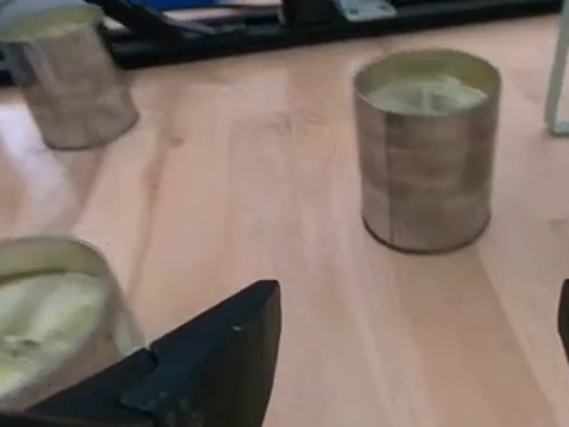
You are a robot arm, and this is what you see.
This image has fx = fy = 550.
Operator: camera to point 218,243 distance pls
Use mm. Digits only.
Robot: 332
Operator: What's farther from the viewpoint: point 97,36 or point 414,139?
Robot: point 97,36
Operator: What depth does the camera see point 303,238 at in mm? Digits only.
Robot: 322
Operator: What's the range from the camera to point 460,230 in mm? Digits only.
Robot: 285
